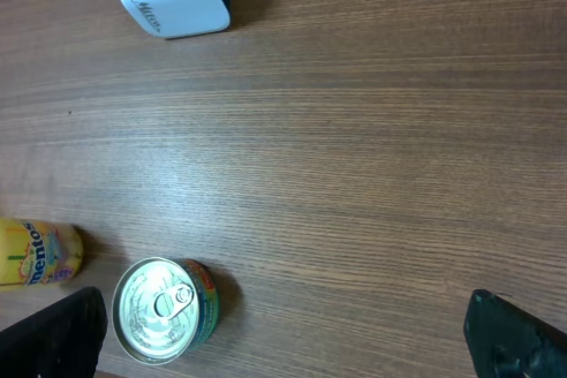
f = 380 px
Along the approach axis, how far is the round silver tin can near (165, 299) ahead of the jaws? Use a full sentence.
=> To be level with the round silver tin can near (165, 299), the gripper must still advance 5.3 inches.
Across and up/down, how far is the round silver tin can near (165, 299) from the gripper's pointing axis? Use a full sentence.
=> The alignment correction needed for the round silver tin can near (165, 299) in the tool frame is 3.5 inches to the left and 5.0 inches down.
